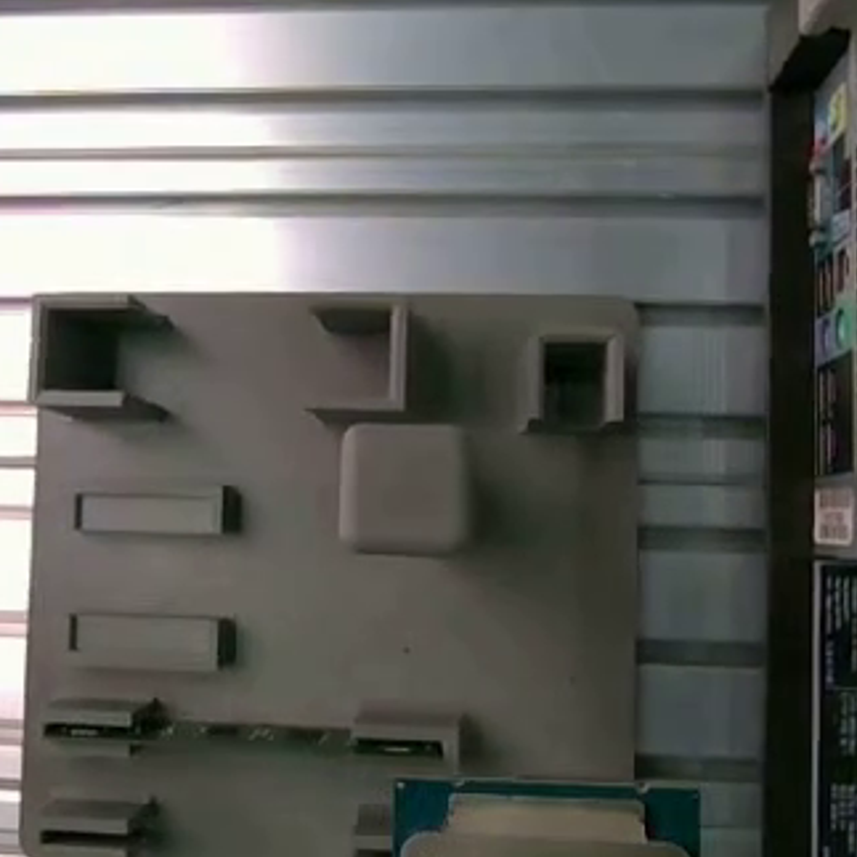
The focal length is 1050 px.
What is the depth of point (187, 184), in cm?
39.4
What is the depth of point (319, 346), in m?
0.376
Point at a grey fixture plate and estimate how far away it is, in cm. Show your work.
Location: (237, 669)
Edge pixels: (32, 584), (637, 589)
Size in the image = sqrt((637 - 32)^2 + (589 - 584)^2) = 605 px
True size ≈ 21.6 cm
Distance from the camera = focal length * true size / size in the image = 1050 * 21.6 / 605 = 37.5 cm
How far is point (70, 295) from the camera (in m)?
0.350
